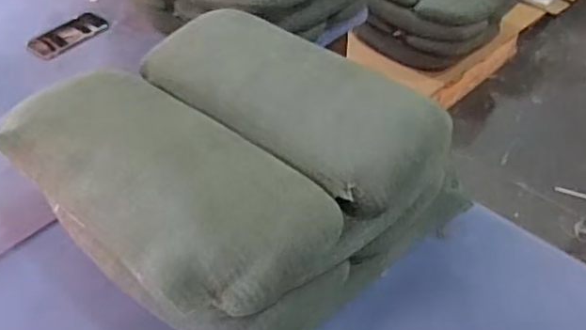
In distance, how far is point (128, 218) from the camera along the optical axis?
0.670 metres

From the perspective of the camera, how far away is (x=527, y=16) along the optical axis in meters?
2.525

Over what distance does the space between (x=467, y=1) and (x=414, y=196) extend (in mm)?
1645

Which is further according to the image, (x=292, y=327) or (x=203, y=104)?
(x=203, y=104)

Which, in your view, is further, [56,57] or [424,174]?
[56,57]

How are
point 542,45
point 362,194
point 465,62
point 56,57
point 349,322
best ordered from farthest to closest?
1. point 542,45
2. point 465,62
3. point 56,57
4. point 349,322
5. point 362,194

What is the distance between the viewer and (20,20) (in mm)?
1361

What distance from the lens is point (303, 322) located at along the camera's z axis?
75.5 centimetres

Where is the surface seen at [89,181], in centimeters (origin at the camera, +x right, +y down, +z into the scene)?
(-23.2, 1.9, 70.2)

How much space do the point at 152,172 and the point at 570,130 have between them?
6.099 feet

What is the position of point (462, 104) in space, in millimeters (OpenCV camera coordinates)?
(659, -235, 2413)

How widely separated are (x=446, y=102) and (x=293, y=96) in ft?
5.208

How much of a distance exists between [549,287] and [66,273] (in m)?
0.688

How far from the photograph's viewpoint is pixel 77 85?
0.871m

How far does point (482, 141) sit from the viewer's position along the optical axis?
7.657 feet

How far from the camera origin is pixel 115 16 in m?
1.352

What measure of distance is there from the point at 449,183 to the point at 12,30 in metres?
0.987

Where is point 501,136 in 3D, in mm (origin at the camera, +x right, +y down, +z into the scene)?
(765, -103, 2274)

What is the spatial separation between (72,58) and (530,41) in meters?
1.989

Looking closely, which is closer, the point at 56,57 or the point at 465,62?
the point at 56,57

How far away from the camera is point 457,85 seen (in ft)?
7.519

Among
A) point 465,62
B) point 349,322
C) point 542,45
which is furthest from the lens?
point 542,45

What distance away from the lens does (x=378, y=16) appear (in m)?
2.361
